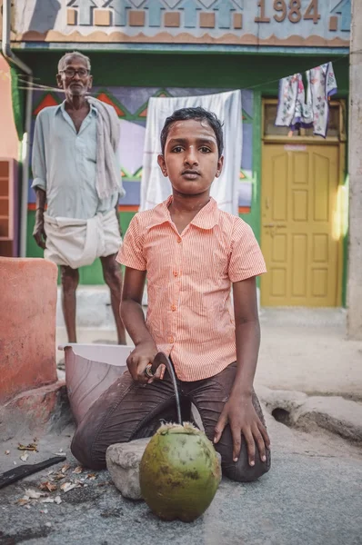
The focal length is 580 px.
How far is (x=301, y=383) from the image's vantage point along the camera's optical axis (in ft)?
11.5

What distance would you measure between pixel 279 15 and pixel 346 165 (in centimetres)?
189

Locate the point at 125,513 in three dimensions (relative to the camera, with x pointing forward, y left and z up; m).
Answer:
(1.80, 0.17, -0.76)

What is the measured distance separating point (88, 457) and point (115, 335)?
3.57 m

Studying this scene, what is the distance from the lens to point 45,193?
455 cm

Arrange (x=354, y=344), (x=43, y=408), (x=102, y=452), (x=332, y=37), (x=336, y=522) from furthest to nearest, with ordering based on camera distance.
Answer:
(x=332, y=37) → (x=354, y=344) → (x=43, y=408) → (x=102, y=452) → (x=336, y=522)

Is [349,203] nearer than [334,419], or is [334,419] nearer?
[334,419]

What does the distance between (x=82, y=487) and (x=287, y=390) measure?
1.64 m

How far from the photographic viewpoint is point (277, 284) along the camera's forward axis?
716 cm

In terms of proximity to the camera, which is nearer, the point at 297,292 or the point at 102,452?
the point at 102,452

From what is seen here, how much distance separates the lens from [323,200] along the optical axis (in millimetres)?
7102

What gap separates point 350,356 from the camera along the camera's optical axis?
442 centimetres

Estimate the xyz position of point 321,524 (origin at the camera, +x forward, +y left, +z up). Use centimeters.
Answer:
(174, -42, -76)

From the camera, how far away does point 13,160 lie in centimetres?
650

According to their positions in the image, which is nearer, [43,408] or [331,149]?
[43,408]

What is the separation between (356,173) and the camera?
516cm

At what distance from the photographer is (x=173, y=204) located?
237 cm

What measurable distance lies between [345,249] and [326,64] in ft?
7.28

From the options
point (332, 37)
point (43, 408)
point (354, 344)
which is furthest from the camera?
point (332, 37)

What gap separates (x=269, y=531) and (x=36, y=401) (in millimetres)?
1328

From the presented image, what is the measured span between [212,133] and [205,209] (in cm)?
29

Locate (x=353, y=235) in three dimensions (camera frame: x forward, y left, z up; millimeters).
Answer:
(5180, -1550, 331)

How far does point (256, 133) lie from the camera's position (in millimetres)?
6727
